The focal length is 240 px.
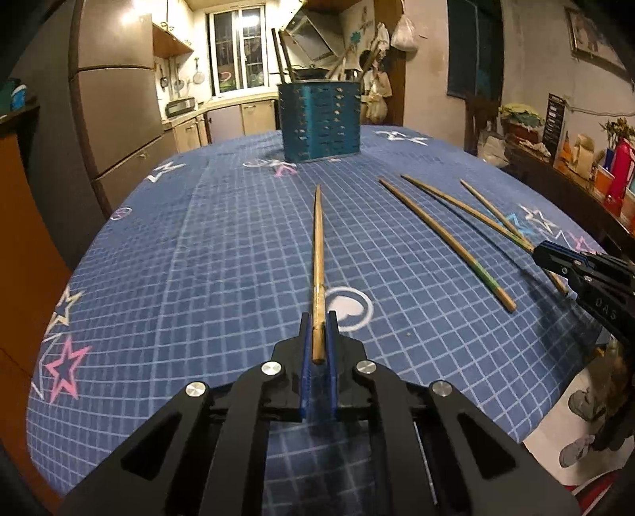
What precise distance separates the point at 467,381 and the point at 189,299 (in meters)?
0.195

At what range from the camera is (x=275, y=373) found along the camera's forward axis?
2.75 inches

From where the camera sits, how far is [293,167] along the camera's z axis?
364 millimetres

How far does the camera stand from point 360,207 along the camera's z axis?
25.5 cm

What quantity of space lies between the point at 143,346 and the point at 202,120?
237.5cm

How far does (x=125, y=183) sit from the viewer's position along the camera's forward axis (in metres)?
0.571

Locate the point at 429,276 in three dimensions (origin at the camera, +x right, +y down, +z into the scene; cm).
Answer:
(8.5, 1.0, 17.4)

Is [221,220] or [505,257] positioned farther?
[221,220]

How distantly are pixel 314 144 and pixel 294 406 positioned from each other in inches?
15.26

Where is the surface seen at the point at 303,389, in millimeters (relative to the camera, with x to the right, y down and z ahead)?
(-5, 39, 68)

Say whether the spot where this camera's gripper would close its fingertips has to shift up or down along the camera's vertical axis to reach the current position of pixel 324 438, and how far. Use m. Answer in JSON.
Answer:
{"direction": "down", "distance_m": 0.049}

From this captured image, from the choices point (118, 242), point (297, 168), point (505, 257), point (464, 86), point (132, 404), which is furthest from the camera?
point (464, 86)

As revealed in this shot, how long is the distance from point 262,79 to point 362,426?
3.667m

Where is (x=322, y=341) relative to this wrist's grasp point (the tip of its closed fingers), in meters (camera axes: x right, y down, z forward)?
(0.002, 0.005, -0.012)

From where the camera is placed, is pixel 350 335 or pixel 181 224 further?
pixel 181 224

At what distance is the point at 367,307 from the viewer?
155 mm

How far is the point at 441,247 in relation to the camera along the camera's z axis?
0.200m

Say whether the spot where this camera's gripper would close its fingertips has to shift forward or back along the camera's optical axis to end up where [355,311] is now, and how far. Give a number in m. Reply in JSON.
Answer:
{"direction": "forward", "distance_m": 0.023}

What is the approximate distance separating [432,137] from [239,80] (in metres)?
3.163

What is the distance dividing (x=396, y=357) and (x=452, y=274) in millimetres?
90

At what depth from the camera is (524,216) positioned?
0.247m

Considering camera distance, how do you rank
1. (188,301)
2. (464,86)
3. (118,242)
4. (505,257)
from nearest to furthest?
1. (188,301)
2. (505,257)
3. (118,242)
4. (464,86)

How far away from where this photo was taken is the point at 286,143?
0.372 m

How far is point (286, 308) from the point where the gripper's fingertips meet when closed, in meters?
0.035

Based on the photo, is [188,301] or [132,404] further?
[188,301]

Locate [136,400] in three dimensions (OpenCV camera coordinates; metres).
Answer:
(-0.113, 0.085, 0.100)

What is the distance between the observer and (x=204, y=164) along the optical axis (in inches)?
17.04
